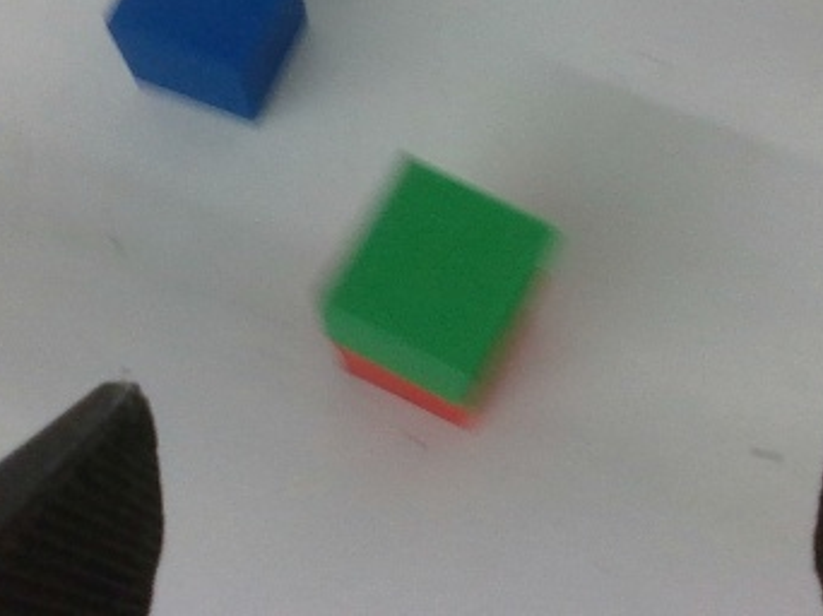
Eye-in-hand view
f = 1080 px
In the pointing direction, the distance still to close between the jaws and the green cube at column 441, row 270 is 6.2 inches.
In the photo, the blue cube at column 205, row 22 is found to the left of the gripper.
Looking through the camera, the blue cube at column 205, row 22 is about 14.4 inches away.
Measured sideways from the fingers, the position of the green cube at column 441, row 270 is 0.1 inches left.
